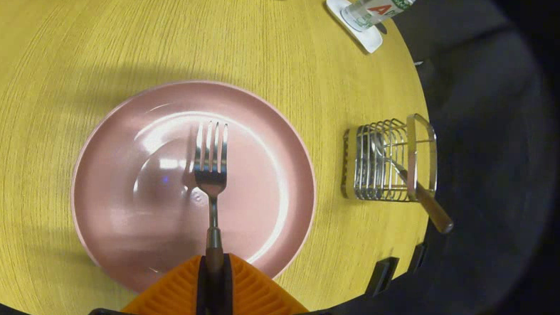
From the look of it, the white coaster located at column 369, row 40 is 15.3 inches from the camera.
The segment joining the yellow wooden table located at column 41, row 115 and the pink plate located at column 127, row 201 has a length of 5.0 inches.
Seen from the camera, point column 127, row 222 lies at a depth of 5.7 inches.
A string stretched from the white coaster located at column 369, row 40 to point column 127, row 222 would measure 20.6 inches.
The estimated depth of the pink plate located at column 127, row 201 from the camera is 5.8 inches.
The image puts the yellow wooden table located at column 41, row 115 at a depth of 4.5 inches.
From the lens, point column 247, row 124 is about 8.0 inches away.
